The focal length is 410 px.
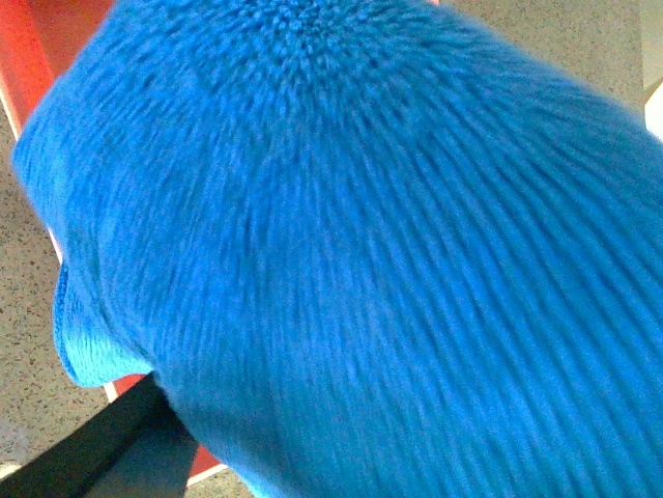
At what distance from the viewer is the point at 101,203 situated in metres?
0.076

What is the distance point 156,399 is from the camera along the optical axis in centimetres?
7.4

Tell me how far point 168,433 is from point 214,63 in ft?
0.228

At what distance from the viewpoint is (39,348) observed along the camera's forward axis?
27.0 cm

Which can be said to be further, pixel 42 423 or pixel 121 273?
pixel 42 423

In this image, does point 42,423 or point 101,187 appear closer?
point 101,187

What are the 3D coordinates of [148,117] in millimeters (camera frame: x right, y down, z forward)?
(-33, -25, 74)

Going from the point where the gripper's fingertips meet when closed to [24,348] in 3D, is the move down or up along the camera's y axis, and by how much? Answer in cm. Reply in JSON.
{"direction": "down", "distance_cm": 3.9}

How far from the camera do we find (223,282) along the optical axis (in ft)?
0.226

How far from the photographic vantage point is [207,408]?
0.073 meters

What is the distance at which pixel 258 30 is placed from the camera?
0.074m

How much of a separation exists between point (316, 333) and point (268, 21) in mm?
56

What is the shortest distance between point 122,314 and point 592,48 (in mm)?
558

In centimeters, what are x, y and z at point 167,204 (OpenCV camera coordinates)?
(-2.9, -0.9, 7.1)

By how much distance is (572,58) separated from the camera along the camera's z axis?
446 mm

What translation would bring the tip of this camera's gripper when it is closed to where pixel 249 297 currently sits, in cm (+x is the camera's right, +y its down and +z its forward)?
(-2.1, -1.5, -3.2)

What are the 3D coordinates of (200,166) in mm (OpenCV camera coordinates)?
(-23, -15, 71)

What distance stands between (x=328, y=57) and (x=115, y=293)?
0.058 m

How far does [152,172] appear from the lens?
0.072 m

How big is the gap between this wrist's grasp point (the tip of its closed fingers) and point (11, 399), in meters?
0.285

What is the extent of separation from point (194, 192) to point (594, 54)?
21.47 inches

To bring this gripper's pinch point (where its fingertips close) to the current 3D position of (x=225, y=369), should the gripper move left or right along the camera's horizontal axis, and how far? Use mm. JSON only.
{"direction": "left", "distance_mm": 26}

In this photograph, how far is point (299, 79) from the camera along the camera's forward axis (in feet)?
0.233

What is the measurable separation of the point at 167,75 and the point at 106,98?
1.3 centimetres

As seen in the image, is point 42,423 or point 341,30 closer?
point 341,30
